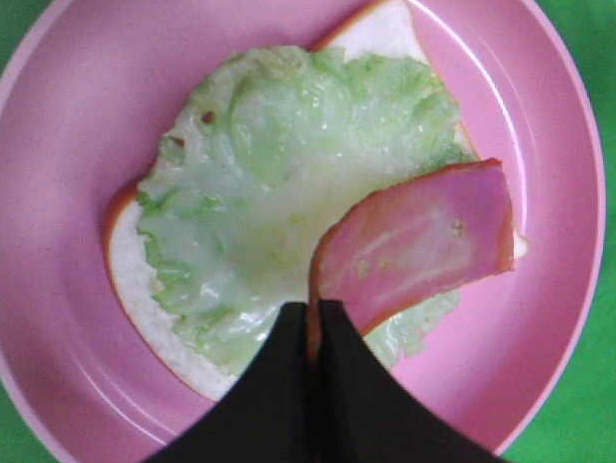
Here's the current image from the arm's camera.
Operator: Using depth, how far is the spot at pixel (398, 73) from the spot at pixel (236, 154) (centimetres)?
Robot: 6.0 cm.
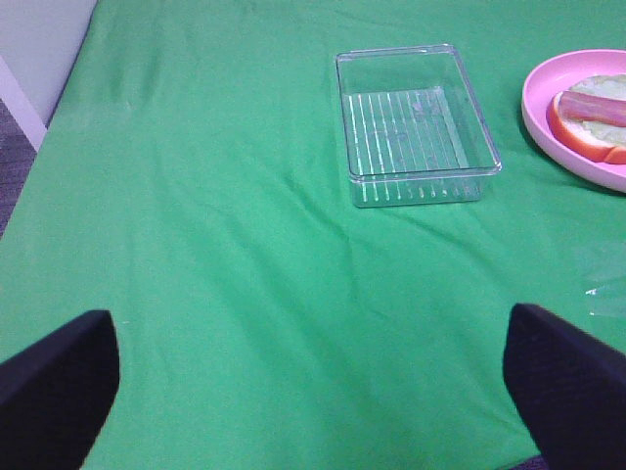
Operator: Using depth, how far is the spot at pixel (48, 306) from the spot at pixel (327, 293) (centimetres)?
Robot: 23.0 cm.
